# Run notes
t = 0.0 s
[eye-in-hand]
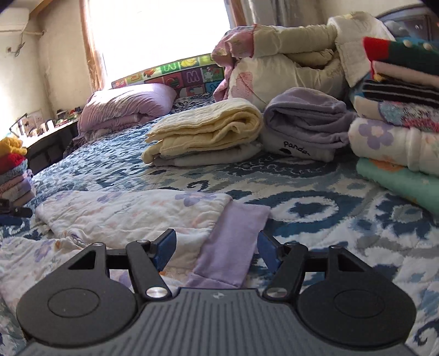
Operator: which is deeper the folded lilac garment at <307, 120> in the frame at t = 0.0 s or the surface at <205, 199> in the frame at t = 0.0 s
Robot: The folded lilac garment at <307, 120> in the frame at t = 0.0 s.
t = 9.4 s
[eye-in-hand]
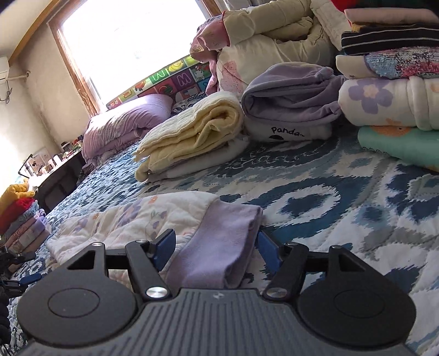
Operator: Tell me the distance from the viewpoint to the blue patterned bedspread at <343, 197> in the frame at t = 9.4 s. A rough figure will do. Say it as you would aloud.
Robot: Six inches.
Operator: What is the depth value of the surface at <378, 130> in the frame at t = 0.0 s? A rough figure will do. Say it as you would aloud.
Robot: Eight inches.
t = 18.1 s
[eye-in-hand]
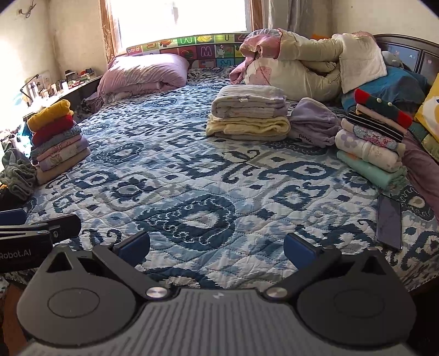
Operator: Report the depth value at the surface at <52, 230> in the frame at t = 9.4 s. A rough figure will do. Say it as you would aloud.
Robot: Twenty-one inches.
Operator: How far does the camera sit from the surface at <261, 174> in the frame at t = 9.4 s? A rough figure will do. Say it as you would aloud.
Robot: Ten inches.
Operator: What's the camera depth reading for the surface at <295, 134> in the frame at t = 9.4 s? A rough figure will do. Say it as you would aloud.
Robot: Eleven inches.
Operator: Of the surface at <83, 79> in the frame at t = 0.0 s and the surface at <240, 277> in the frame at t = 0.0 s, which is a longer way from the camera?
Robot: The surface at <83, 79> in the frame at t = 0.0 s.
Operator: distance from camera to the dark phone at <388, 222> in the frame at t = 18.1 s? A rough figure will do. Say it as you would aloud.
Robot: Thirteen inches.
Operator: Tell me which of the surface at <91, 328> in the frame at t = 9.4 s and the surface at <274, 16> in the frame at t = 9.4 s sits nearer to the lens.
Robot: The surface at <91, 328> in the frame at t = 9.4 s.
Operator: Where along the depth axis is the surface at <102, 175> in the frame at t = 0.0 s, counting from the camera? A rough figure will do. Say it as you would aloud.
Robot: Eighteen inches.
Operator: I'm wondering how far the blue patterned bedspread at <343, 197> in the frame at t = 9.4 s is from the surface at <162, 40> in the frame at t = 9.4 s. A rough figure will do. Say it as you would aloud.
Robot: Seventy-three inches.
